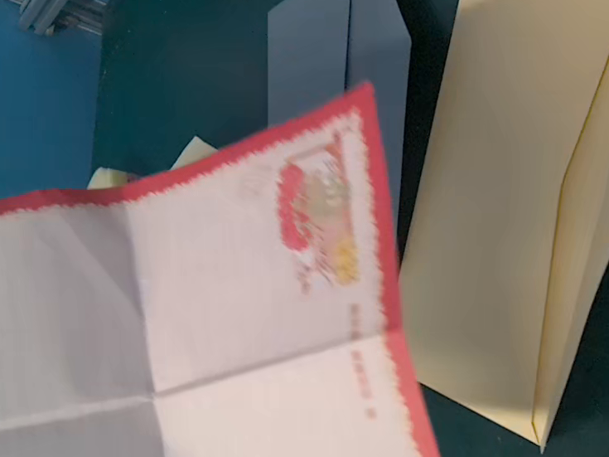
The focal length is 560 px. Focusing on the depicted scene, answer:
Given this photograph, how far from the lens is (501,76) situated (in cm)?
28.7

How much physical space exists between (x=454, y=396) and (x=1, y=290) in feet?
0.683

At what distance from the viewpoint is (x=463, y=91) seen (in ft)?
1.005

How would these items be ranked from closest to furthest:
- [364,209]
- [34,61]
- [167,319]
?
[364,209]
[167,319]
[34,61]

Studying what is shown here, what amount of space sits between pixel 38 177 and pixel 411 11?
649 mm

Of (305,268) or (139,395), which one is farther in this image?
(139,395)

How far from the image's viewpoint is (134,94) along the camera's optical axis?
729 millimetres

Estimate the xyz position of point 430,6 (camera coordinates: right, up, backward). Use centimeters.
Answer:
(7.7, 12.1, -34.0)

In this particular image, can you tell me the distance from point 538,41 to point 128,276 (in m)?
0.216

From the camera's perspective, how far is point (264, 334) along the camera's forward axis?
0.198 meters

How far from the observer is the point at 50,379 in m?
0.226

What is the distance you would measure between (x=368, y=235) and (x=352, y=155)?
26 mm

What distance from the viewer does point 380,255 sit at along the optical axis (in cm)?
17.7

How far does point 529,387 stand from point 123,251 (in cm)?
18.7

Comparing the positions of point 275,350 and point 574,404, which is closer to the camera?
point 275,350

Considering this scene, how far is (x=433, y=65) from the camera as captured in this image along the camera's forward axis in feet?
1.081

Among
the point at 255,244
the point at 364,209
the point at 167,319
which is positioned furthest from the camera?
the point at 167,319

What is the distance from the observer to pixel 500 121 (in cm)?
28.4

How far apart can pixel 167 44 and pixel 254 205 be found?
0.506 meters

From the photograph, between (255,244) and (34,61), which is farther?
(34,61)

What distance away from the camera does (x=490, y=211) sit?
279 millimetres

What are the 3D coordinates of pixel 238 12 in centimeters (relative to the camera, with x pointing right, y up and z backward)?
(-5.5, 17.8, -54.2)

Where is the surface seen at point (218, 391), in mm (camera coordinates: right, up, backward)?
(-31, -56, -207)
